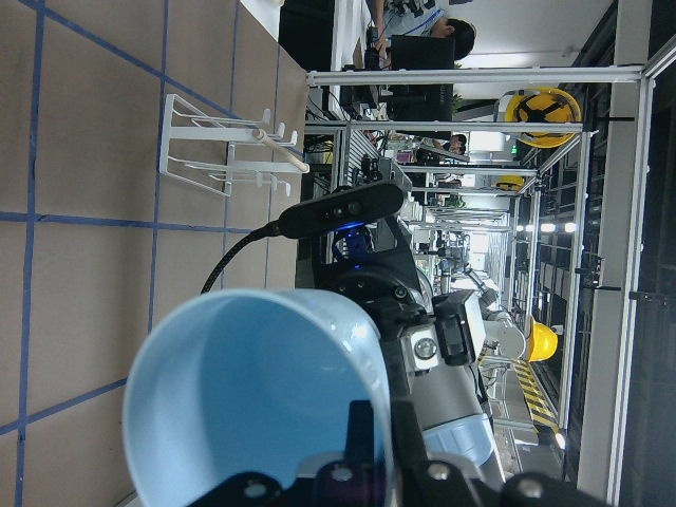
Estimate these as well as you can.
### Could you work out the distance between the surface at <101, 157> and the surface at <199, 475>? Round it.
Roughly 60 centimetres.

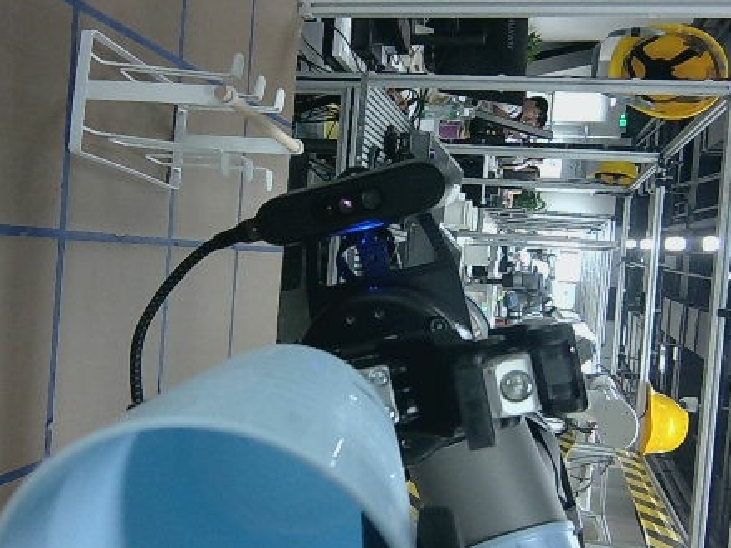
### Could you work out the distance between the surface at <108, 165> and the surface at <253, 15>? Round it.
Roughly 50 centimetres.

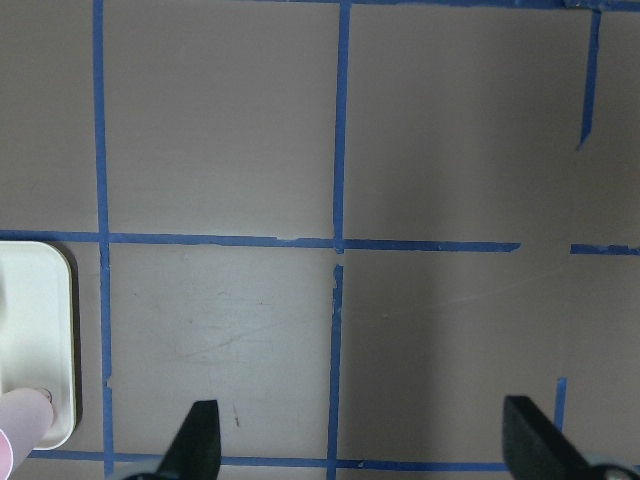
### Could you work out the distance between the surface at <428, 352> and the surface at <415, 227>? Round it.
Roughly 13 centimetres.

